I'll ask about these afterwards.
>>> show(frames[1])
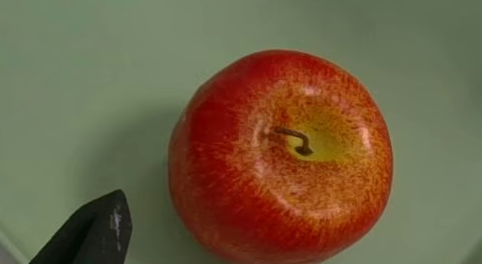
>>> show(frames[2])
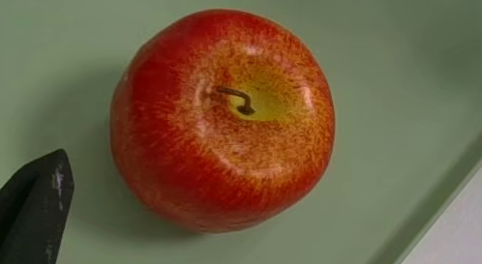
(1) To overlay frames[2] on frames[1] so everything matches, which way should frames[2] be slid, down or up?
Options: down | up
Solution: down
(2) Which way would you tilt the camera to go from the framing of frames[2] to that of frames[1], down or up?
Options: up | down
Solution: up
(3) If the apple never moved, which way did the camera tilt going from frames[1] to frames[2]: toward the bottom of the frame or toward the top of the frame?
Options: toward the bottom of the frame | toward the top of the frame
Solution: toward the bottom of the frame
